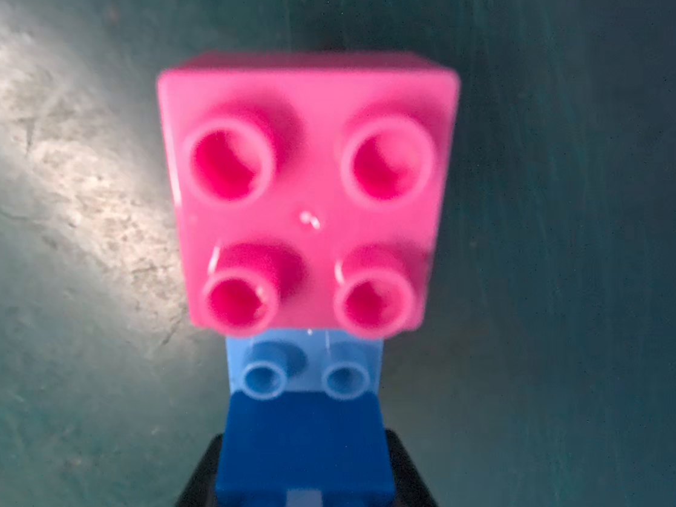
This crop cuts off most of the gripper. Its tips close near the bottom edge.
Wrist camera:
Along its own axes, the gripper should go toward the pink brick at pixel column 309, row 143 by 0.3 centimetres left and 7.5 centimetres up.
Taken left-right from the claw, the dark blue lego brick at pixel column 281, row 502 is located 0.7 centimetres left.
